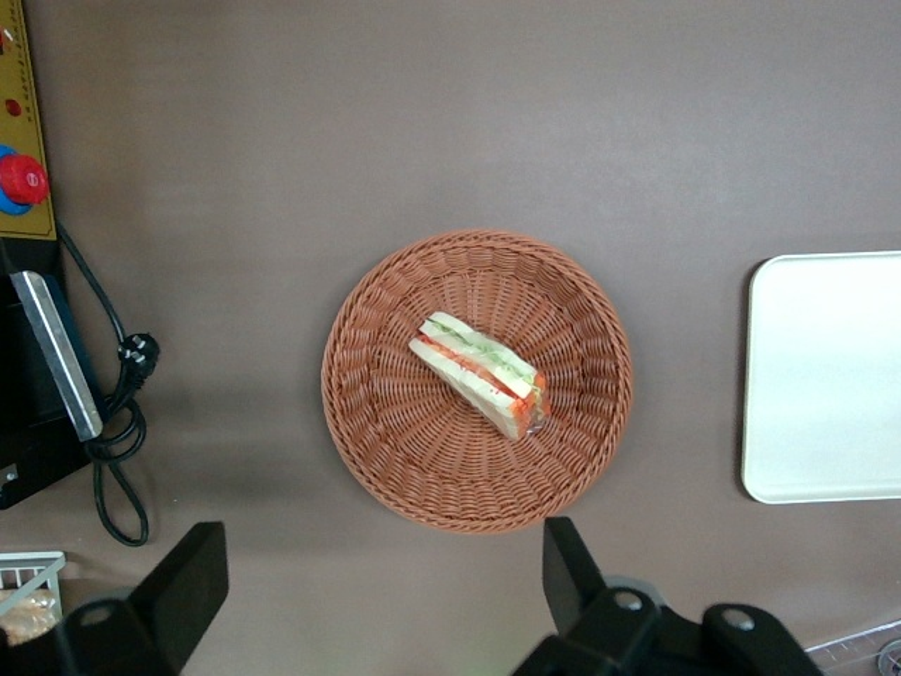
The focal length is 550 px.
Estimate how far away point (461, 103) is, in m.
0.533
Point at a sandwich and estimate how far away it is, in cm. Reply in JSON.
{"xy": [477, 375], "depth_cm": 47.0}
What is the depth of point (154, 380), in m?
0.573
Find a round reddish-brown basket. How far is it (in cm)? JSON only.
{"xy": [382, 424], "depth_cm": 56.7}
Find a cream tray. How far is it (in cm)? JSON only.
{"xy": [832, 380], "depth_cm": 57.4}
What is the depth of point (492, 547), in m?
0.604
